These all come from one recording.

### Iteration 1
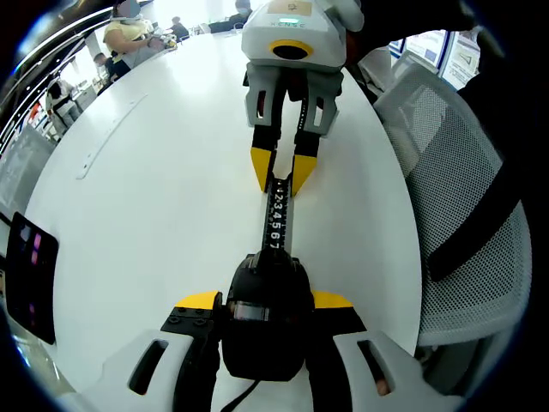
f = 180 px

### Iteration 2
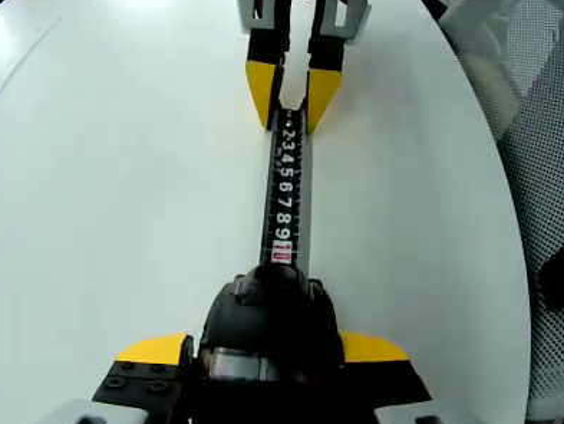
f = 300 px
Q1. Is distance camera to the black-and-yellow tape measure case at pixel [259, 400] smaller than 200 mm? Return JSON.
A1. {"answer": true}

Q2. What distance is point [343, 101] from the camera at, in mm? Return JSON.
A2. {"answer_mm": 228}

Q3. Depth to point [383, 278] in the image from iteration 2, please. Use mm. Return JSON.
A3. {"answer_mm": 170}

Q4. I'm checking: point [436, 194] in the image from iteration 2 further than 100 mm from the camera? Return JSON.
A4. {"answer": true}

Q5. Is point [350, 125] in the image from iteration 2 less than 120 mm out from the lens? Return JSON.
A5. {"answer": false}

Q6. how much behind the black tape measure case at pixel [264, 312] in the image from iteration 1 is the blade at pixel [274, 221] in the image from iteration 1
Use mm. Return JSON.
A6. {"answer_mm": 105}

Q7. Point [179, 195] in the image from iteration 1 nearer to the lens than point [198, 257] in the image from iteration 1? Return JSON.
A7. {"answer": false}

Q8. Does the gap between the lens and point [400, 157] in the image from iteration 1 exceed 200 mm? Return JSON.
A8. {"answer": true}

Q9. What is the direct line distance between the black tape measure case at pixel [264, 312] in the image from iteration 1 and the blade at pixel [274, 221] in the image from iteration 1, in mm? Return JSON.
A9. {"answer_mm": 110}

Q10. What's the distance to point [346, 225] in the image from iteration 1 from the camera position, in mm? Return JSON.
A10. {"answer_mm": 181}

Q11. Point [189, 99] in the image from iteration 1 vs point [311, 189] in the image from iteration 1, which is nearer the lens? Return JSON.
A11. {"answer": "point [311, 189] in the image from iteration 1"}

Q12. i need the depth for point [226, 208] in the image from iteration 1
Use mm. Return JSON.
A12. {"answer_mm": 189}

